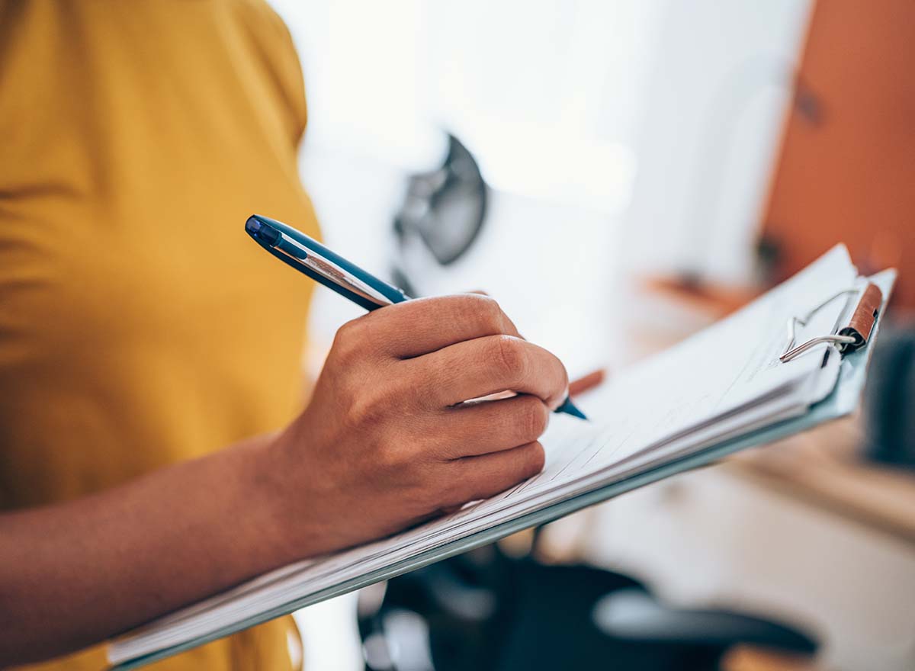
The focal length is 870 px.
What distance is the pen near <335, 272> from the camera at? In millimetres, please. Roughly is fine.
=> 305
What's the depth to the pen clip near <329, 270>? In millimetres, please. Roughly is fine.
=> 304
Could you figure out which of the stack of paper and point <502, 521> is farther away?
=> stack of paper
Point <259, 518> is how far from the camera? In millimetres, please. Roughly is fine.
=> 348
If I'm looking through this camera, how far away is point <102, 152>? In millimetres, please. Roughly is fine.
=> 401
